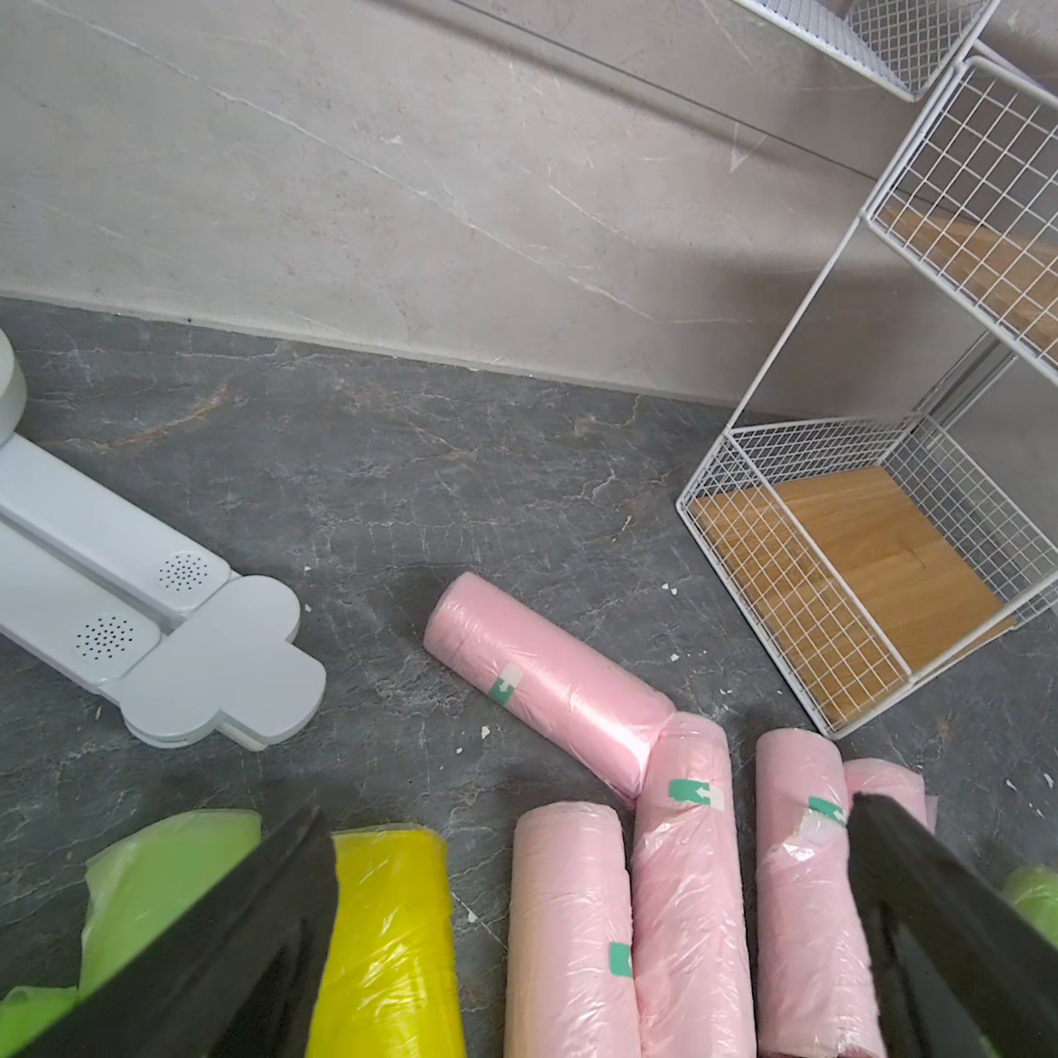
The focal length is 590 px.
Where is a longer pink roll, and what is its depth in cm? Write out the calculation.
Location: (540, 674)
Edges: (444, 596), (649, 752)
Apparent span = √((649 - 444)² + (752 - 596)²) = 258 px
Real span ≈ 12.6 cm
Distance from the camera = focal length · real span / apparent span = 590 · 12.6 / 258 = 28.8 cm
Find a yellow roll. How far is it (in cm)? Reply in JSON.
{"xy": [388, 1011], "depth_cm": 19.0}
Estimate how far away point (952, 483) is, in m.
0.69
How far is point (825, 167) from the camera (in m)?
0.49
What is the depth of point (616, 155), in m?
0.44
